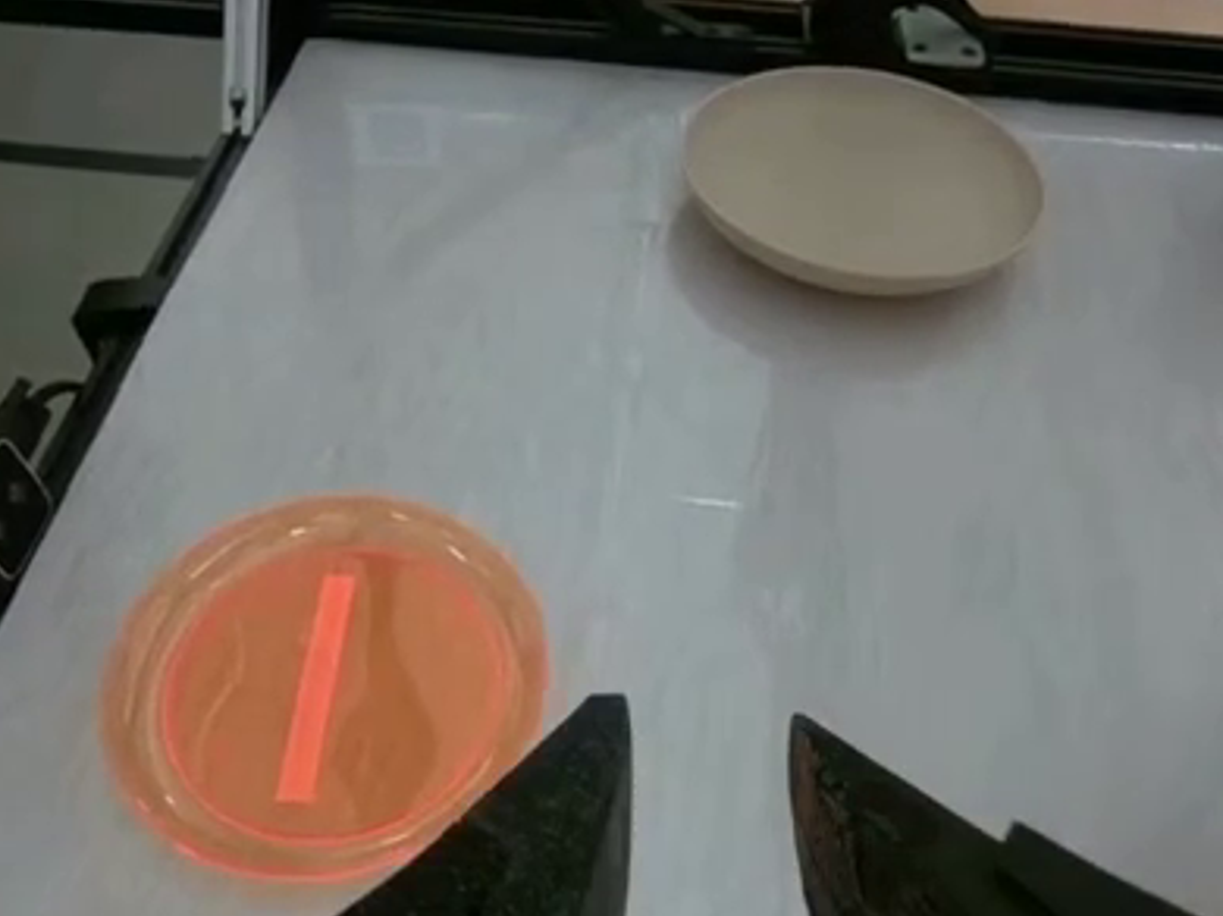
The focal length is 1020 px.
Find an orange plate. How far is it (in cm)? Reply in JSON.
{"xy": [324, 672], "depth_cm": 37.6}
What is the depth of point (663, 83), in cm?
65.5
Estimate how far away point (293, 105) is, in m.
0.625
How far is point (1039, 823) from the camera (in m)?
0.355
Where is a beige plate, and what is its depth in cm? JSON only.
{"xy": [860, 177], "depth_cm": 59.5}
